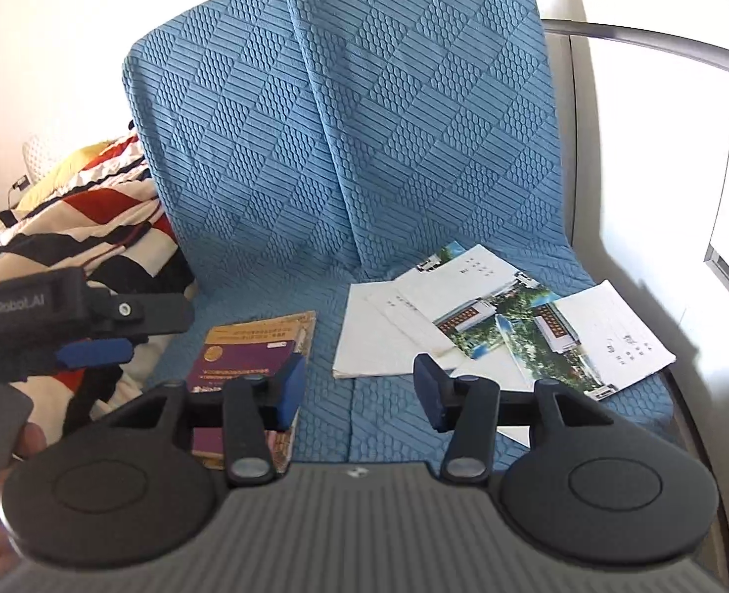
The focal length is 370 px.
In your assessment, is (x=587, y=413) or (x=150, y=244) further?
(x=150, y=244)

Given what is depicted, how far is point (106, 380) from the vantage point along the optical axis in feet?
1.415

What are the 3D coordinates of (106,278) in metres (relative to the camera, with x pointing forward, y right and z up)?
(0.513, -0.439, 0.025)

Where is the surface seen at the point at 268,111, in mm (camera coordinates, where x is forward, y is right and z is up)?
(485, -143, 275)

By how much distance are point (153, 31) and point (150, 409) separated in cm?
64.0

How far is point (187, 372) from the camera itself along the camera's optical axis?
1.698 feet

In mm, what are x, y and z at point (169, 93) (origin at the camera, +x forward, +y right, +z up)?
(473, -322, 329)

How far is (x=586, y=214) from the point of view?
1.929ft

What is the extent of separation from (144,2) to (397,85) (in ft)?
4.697

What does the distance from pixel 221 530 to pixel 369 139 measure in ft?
1.646

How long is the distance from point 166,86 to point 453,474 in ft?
2.124

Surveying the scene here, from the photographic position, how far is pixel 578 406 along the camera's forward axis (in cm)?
7.5

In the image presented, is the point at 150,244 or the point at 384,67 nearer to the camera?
the point at 384,67

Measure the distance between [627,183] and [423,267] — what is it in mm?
360

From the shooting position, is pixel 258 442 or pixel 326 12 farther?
pixel 326 12

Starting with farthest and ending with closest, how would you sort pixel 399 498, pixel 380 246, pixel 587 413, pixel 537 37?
pixel 380 246 → pixel 537 37 → pixel 587 413 → pixel 399 498

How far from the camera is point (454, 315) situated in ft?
1.591

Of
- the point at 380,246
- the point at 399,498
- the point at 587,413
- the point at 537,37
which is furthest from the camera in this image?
the point at 380,246

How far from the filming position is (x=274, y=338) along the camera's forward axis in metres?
0.525

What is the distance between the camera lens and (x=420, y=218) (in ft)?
1.815

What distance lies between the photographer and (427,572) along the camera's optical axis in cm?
3.8

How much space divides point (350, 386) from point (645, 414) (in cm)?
34.9

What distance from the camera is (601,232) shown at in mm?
550
